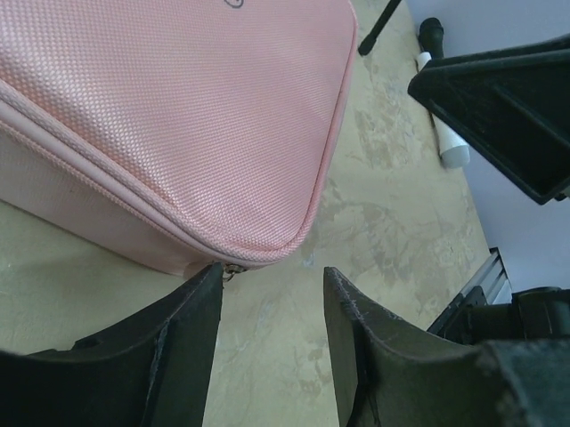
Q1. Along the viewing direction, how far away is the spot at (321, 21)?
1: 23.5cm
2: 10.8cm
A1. 1: 23.5cm

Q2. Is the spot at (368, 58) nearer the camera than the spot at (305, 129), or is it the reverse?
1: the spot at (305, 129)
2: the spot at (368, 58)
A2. 1: the spot at (305, 129)

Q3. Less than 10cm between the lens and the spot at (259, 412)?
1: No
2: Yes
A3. 1: No

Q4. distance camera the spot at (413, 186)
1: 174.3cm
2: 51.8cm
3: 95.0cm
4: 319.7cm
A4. 2: 51.8cm

